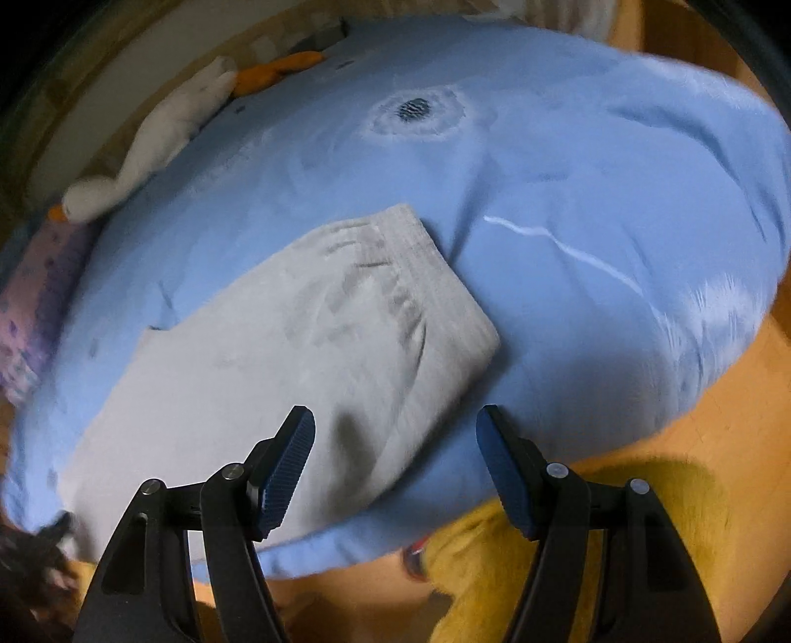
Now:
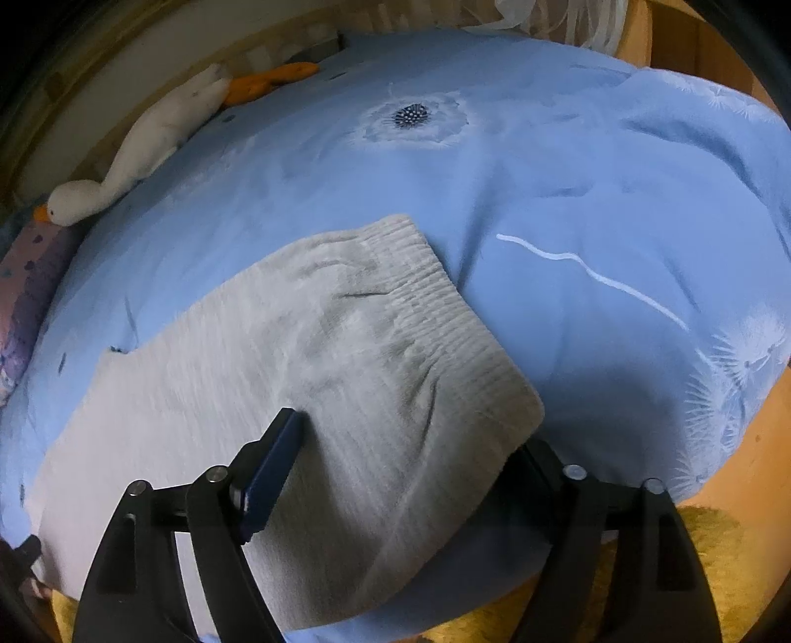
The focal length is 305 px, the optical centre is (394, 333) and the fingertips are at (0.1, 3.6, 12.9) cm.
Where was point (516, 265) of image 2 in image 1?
[500, 242]
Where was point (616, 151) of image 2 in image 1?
[598, 137]
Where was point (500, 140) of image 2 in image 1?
[493, 130]
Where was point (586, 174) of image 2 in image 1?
[569, 160]
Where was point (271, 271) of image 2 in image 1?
[301, 250]
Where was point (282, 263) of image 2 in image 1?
[310, 243]
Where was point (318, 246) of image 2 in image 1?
[339, 230]
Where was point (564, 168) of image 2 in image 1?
[549, 154]
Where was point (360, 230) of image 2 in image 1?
[372, 217]
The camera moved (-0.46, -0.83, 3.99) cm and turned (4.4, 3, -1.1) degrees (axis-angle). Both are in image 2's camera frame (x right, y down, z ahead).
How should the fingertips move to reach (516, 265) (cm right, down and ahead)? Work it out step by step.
In image 1: (500, 242)
Lens distortion: small
Without the rotation = (500, 242) rotated by (-4.4, -3, 1.1) degrees = (482, 270)
Shift in x = 482 - 516 = -34 px
Pixels from centre = 482 - 394 = 88 px
Depth = (focal length × move right - pixels from centre × move ahead) / shift = (305 × (-0.46) - 88 × 3.99) / (-34) = (-140.3 - 351.12) / (-34) = -491.42 / (-34) = 14.5 cm
Right of the camera ≈ 6.2 cm
Down from the camera ≈ -3.5 cm
Offset = (right, down, depth) - fingertips = (6.2, -3.5, 14.5) - (0.1, 3.6, 12.9) = (6.1, -7.1, 1.6) cm
Would the fingertips close on that exact spot? no
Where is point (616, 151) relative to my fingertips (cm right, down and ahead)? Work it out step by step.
In image 1: (598, 137)
Lens distortion: too large to triangulate
Depth by eye ≈ 16.5 cm
Right of the camera ≈ 18.1 cm
Down from the camera ≈ -14.9 cm
Offset = (right, down, depth) - fingertips = (18.1, -14.9, 16.5) - (0.1, 3.6, 12.9) = (18.0, -18.5, 3.6) cm
Would the fingertips close on that exact spot? no
